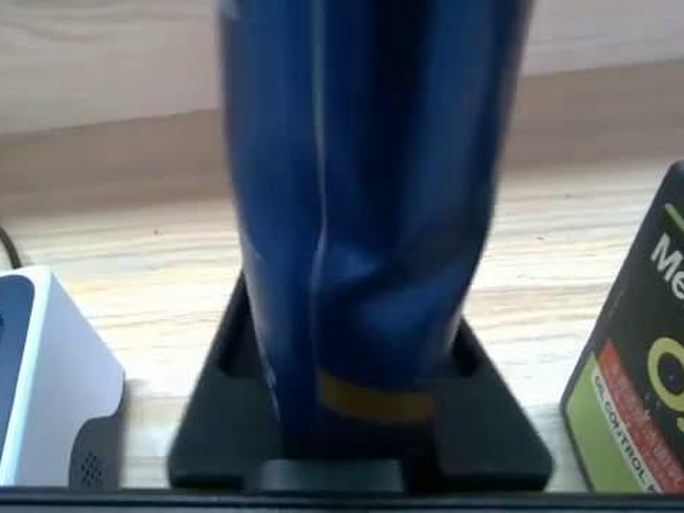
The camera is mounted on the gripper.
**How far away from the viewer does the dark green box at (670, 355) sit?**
About 115 mm

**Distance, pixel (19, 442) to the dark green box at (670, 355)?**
About 159 mm

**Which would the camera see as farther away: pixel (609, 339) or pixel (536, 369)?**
Pixel (536, 369)

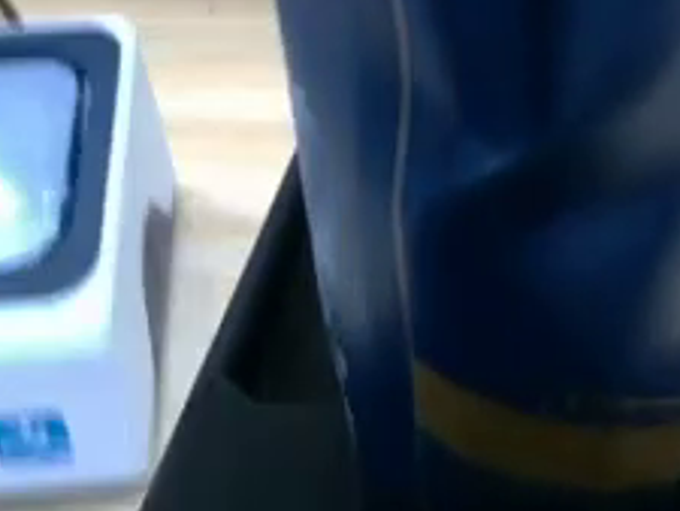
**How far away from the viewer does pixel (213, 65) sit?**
About 380 mm

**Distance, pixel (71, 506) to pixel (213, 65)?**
About 181 mm

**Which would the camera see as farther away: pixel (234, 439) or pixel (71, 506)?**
Pixel (71, 506)

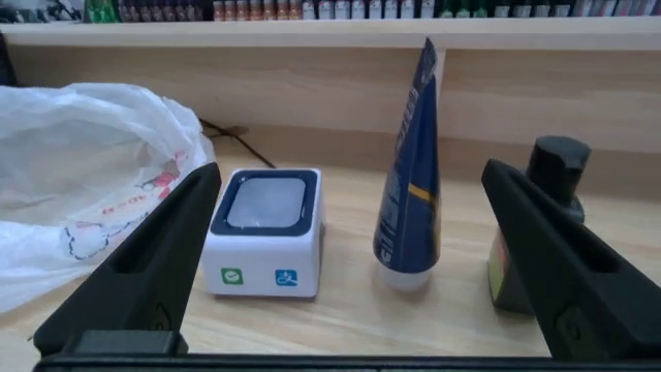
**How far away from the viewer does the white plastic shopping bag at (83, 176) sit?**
About 485 mm

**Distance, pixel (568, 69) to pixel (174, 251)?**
About 557 mm

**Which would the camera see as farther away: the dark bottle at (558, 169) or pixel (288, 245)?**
Pixel (288, 245)

